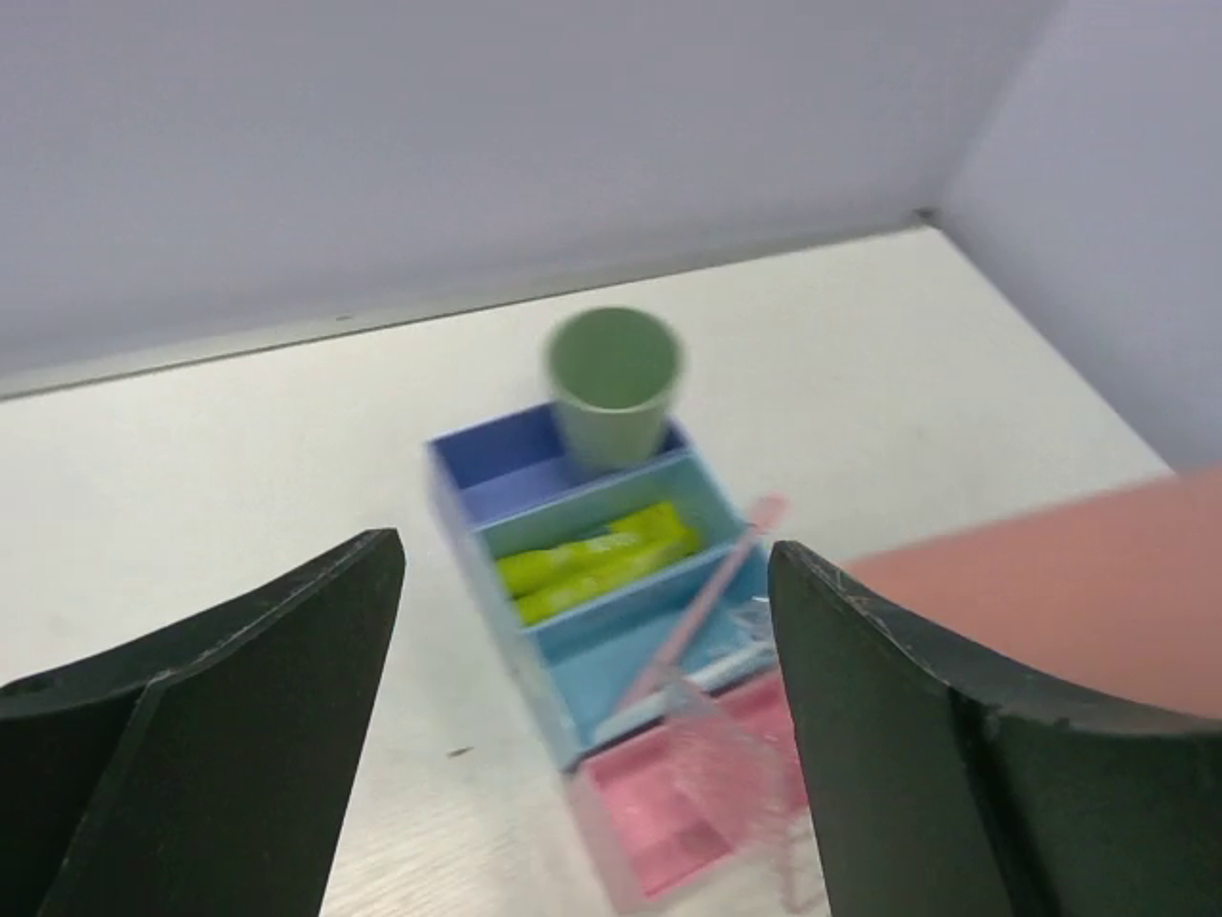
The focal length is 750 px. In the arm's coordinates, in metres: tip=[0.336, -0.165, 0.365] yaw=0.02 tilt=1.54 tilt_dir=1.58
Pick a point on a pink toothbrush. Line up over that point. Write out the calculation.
Pink toothbrush: at (766, 511)
Going straight down, the gripper lands at: (482, 865)
Error right in the picture: about 0.156 m
Error up in the picture: about 0.200 m
Picture right, in the arm's axes = (cos(yaw), sin(yaw)) = (cos(0.02), sin(0.02)) = (1.000, 0.020)
Picture up, in the arm's axes = (-sin(yaw), cos(yaw)) = (-0.020, 1.000)
Move = error right * picture right + error up * picture up = 0.156 * (1.000, 0.020) + 0.200 * (-0.020, 1.000) = (0.152, 0.203) m
Target = tip + move = (0.336, -0.165) + (0.152, 0.203) = (0.488, 0.038) m
Distance to move = sqrt(0.152^2 + 0.203^2) = 0.254 m
Lined up before moving (within 0.02 m)? 0.254 >= 0.02, so no
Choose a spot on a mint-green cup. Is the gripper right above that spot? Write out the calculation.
Mint-green cup: at (613, 358)
Going straight down, the gripper lands at: (482, 865)
Error right in the picture: about 0.049 m
Error up in the picture: about 0.295 m
Picture right, in the arm's axes = (cos(yaw), sin(yaw)) = (cos(0.02), sin(0.02)) = (1.000, 0.020)
Picture up, in the arm's axes = (-sin(yaw), cos(yaw)) = (-0.020, 1.000)
Move = error right * picture right + error up * picture up = 0.049 * (1.000, 0.020) + 0.295 * (-0.020, 1.000) = (0.043, 0.296) m
Target = tip + move = (0.336, -0.165) + (0.043, 0.296) = (0.379, 0.131) m
Distance to move = sqrt(0.043^2 + 0.296^2) = 0.299 m
Lined up (within 0.02 m)? 0.299 >= 0.02, so no
